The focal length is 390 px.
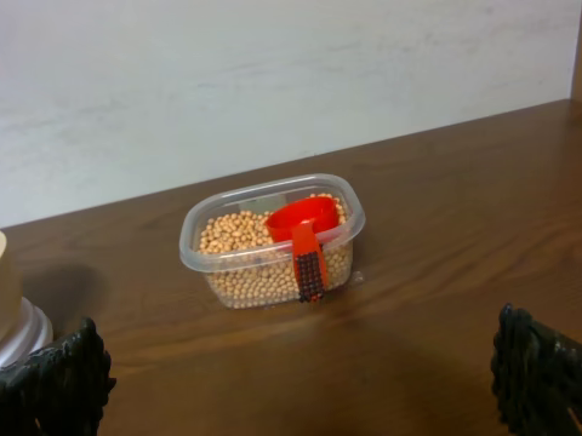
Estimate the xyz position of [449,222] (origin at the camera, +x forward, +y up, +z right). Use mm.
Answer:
(414, -4, 167)

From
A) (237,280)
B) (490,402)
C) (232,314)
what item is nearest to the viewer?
(490,402)

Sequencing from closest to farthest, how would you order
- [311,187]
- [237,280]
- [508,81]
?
[237,280]
[311,187]
[508,81]

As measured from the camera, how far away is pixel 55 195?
1.934ft

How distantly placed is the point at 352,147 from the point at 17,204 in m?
0.520

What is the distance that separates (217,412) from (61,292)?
263mm

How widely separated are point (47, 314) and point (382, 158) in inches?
18.30

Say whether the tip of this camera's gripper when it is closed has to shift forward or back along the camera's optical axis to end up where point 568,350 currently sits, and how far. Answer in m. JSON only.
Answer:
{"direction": "back", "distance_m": 0.025}

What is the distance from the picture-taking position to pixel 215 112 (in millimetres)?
572

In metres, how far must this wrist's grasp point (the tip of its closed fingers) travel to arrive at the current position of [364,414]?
0.190

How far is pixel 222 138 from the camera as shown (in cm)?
59.3

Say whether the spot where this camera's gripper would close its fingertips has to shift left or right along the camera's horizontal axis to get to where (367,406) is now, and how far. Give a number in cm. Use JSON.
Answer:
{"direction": "right", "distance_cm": 5.1}

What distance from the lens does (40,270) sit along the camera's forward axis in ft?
1.570

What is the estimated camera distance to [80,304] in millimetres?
407

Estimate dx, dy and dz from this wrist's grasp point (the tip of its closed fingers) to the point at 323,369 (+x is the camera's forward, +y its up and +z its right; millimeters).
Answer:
(194, -77, 24)

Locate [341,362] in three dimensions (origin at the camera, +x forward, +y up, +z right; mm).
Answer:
(291, -107, 37)

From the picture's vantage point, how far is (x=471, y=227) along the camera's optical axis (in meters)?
0.401

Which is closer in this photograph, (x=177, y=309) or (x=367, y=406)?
(x=367, y=406)

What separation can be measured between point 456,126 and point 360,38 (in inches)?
8.35

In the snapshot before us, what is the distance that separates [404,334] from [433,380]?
4.4 cm

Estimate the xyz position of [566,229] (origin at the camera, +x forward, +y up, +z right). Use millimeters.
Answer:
(371, -11, 263)

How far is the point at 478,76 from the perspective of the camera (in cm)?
61.6

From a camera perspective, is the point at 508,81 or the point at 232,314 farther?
the point at 508,81

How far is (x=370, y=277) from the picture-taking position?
36.3 centimetres

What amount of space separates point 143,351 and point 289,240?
159mm

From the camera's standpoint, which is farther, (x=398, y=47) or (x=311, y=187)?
(x=398, y=47)

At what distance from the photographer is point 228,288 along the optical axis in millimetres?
336
